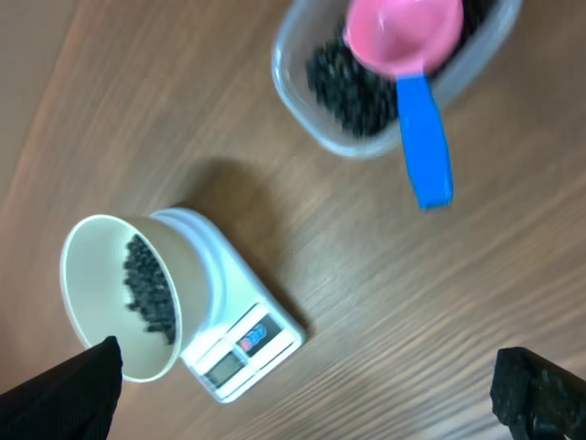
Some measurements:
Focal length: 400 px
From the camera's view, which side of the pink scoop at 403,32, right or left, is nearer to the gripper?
Left.
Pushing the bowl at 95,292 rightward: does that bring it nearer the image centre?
Yes.
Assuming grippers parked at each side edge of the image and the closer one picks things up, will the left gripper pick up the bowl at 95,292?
Yes.
